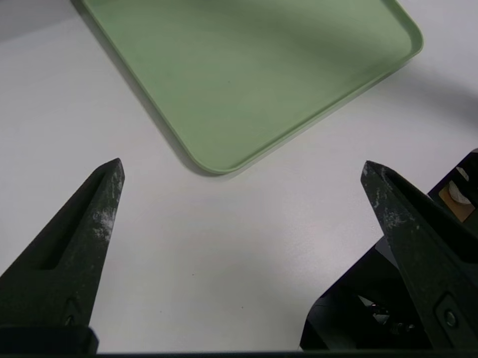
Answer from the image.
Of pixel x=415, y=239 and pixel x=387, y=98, pixel x=387, y=98 is lower.
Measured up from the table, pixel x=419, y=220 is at 21 centimeters.
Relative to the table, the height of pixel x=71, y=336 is 22 centimeters.
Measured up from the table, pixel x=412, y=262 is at 21 centimeters.
